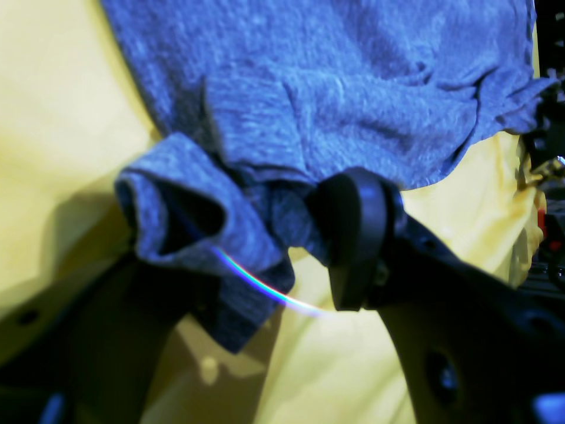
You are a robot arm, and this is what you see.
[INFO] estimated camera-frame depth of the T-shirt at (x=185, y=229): 87 mm.
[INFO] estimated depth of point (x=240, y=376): 143 mm.
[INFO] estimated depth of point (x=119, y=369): 71 mm.
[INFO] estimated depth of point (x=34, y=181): 95 mm.
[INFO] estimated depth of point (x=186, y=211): 86 mm.
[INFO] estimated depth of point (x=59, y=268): 98 mm.
